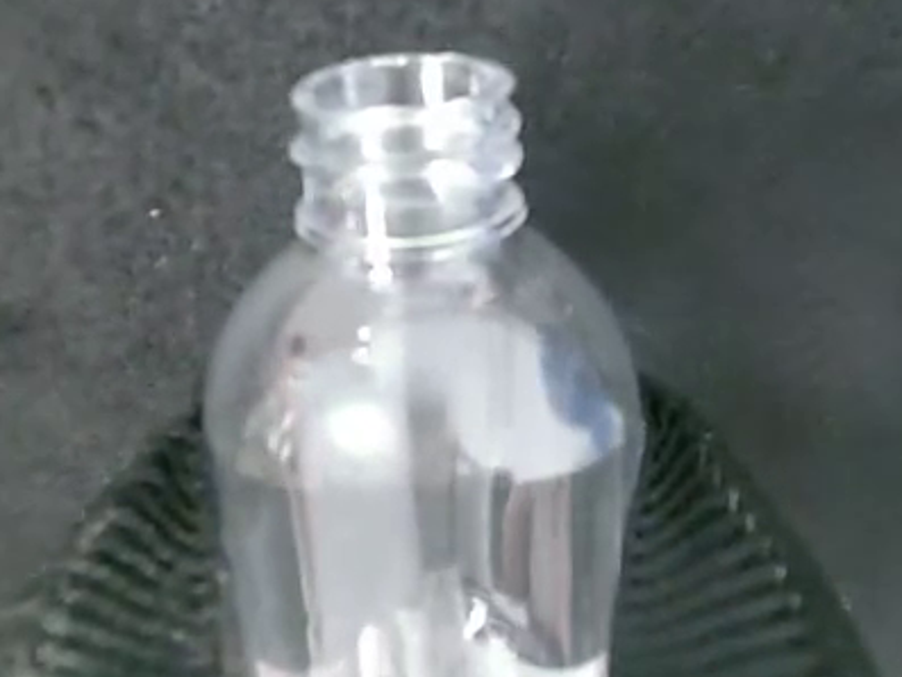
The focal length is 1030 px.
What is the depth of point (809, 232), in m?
0.136
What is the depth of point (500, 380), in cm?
10.9
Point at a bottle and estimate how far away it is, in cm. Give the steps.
Position in the image: (421, 410)
Edge pixels: (207, 440), (641, 440)
Apparent size = 641 − 207 = 434 px
Real size ≈ 4.8 cm
Distance = focal length × real size ÷ apparent size = 1030 × 4.8 ÷ 434 = 11.4 cm
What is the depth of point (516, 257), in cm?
11.6
